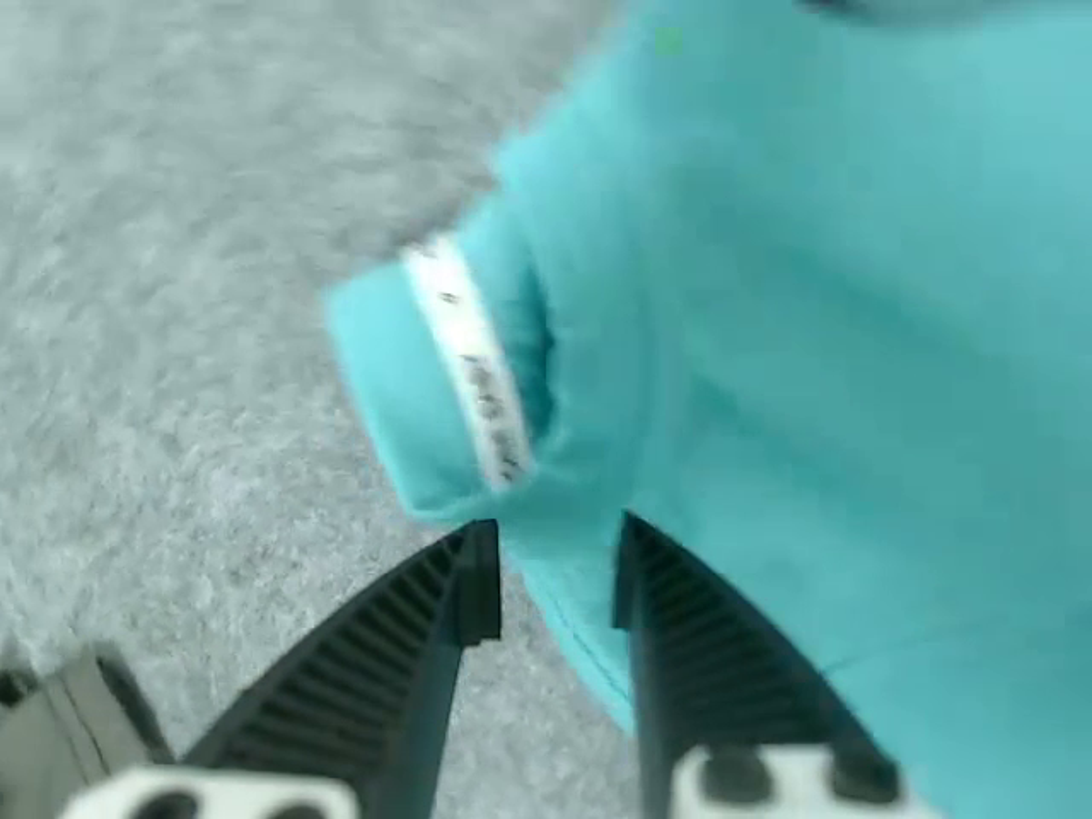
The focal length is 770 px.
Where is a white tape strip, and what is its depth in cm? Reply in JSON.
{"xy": [470, 365], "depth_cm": 14.7}
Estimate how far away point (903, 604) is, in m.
0.14
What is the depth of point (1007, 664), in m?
0.14
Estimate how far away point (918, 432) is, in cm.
14.3
